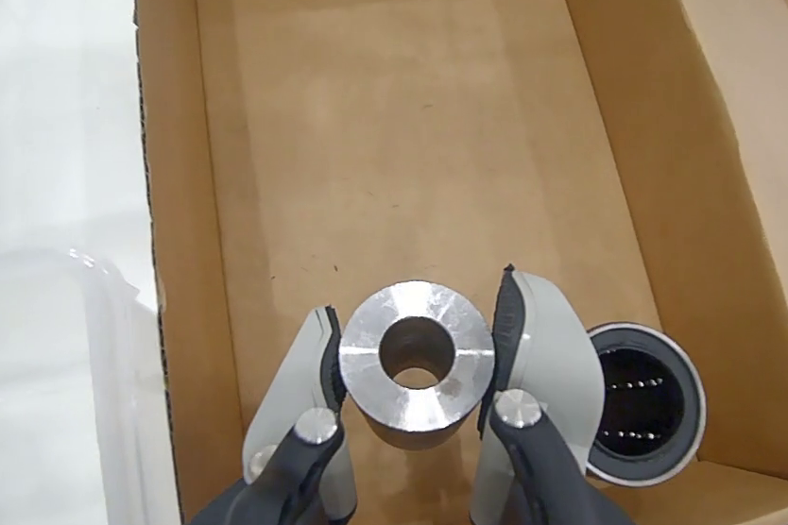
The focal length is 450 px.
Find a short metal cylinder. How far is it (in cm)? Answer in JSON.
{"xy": [412, 326], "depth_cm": 11.5}
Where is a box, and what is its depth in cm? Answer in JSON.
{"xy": [441, 56], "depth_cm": 23.3}
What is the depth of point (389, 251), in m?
0.212
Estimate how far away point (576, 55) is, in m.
0.241
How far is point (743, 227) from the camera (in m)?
0.168
